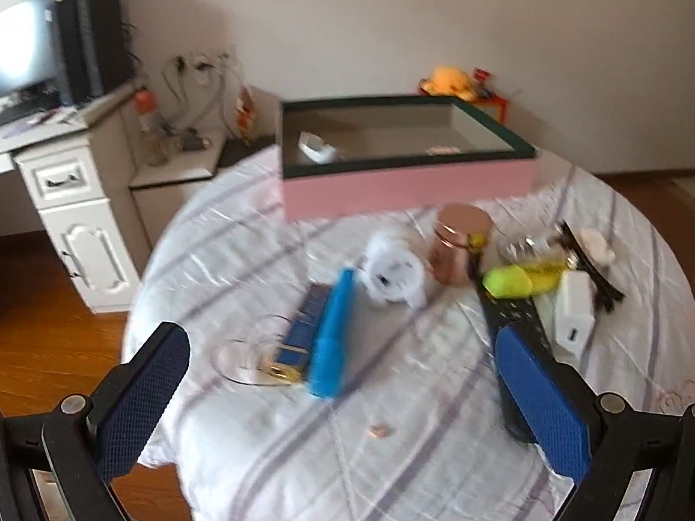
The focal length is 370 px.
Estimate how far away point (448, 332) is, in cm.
24.0
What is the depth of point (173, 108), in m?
1.322
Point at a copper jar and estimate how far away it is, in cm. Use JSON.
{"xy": [463, 228], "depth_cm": 26.7}
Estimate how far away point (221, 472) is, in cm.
16.5
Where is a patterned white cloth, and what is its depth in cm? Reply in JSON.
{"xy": [309, 507], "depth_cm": 14.7}
